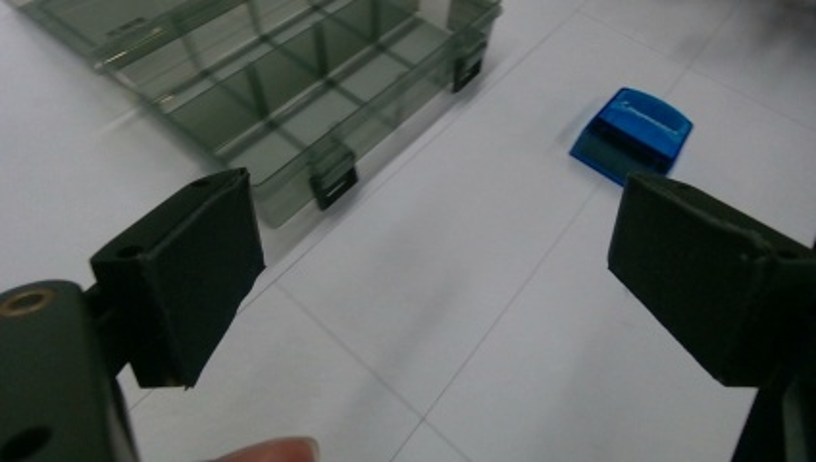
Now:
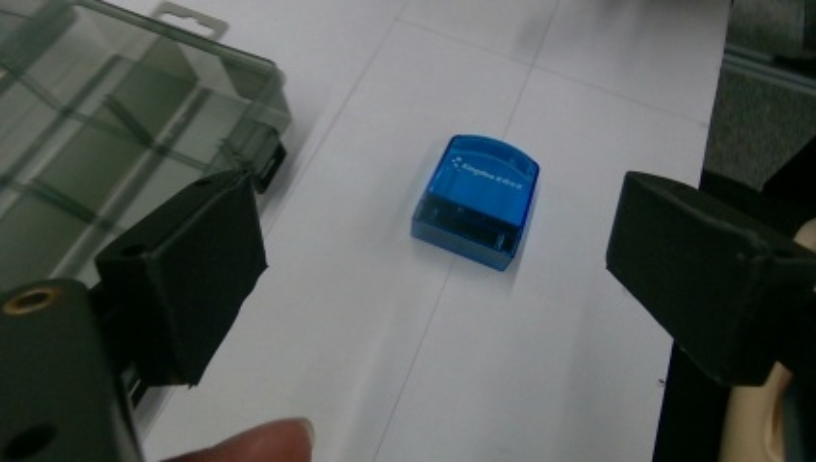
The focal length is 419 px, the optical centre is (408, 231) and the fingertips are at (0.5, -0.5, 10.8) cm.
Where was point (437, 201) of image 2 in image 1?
[605, 124]
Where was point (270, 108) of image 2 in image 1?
[483, 30]
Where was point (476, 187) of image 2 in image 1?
[637, 124]
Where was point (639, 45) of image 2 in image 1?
[787, 72]
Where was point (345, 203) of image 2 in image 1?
[518, 118]
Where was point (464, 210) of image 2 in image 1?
[626, 136]
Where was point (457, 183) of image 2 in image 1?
[621, 118]
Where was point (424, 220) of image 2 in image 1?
[591, 134]
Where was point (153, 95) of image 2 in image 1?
[378, 11]
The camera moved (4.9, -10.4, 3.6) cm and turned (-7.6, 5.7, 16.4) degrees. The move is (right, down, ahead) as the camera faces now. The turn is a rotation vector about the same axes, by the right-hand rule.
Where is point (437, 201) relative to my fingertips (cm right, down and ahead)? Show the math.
Same point in image 1: (605, 124)
Lens distortion: small
Corrected for the turn = (605, 124) rotated by (7.6, -5.7, -16.4) degrees = (519, 21)
Parallax in y = 21 - 201 = -180 px
Pixels from centre = 21 - 231 = -210 px
Depth = (focal length * move down - pixels from centre * move ahead) / parallax = (419 * (-10.4) - (-210) * 3.6) / (-180) = (-4357.6 - (-756)) / (-180) = -3601.6 / (-180) = 20.0 cm
Right of the camera = (x - centre x) * depth / focal length = (437 - 408) * 20.0 / 419 = 1.4 cm
Down from the camera = (y - centre y) * depth / focal length = (201 - 231) * 20.0 / 419 = -1.4 cm
Offset = (right, down, depth) - fingertips = (1.4, -1.4, 20.0) - (0.5, -0.5, 10.8) = (0.9, -0.9, 9.2) cm
Between the fingers? no
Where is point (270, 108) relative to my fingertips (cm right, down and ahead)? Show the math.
Same point in image 1: (483, 30)
Lens distortion: small
Corrected for the turn = (483, 30) rotated by (7.6, -5.7, -16.4) degrees = (373, -50)
Parallax in y = -50 - 108 = -158 px
Pixels from centre = -50 - 231 = -281 px
Depth = (focal length * move down - pixels from centre * move ahead) / parallax = (419 * (-10.4) - (-281) * 3.6) / (-158) = (-4357.6 - (-1011.6)) / (-158) = -3346 / (-158) = 21.2 cm
Right of the camera = (x - centre x) * depth / focal length = (270 - 408) * 21.2 / 419 = -7.0 cm
Down from the camera = (y - centre y) * depth / focal length = (108 - 231) * 21.2 / 419 = -6.2 cm
Offset = (right, down, depth) - fingertips = (-7.0, -6.2, 21.2) - (0.5, -0.5, 10.8) = (-7.5, -5.7, 10.4) cm
Between the fingers? no
